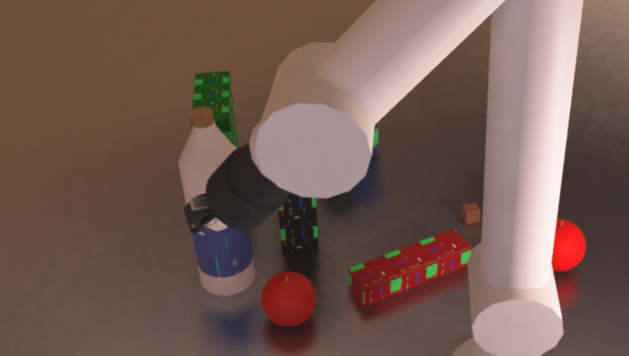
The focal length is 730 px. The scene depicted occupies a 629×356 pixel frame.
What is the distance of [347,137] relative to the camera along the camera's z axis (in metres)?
0.621

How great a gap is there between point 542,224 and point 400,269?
38.0 centimetres

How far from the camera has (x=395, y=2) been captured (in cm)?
61.4

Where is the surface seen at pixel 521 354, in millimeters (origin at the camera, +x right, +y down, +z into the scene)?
(243, 208, 864)

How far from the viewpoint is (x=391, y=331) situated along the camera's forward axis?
107.8 cm

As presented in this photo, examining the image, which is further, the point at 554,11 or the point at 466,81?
the point at 466,81

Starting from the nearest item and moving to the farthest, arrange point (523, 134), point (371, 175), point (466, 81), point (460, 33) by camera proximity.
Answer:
point (460, 33)
point (523, 134)
point (371, 175)
point (466, 81)

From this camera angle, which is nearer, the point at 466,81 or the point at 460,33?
the point at 460,33

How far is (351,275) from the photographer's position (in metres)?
1.127

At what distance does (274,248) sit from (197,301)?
0.164 meters

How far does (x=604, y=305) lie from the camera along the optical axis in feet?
3.614

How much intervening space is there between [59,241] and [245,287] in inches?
14.04

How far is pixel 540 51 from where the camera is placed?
0.646 meters

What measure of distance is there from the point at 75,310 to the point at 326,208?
0.453 metres

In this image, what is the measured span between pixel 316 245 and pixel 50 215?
0.497 m

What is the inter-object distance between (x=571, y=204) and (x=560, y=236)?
194 millimetres

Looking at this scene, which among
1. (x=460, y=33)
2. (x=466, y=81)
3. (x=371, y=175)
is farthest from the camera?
(x=466, y=81)

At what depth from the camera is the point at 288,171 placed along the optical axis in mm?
651

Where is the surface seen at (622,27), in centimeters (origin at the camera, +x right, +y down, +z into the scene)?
(75.9, -37.1, 181.3)

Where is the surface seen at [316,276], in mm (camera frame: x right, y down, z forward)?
(4, 157, 1175)

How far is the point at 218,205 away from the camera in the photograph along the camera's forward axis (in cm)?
77.7

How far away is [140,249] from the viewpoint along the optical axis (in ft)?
4.081
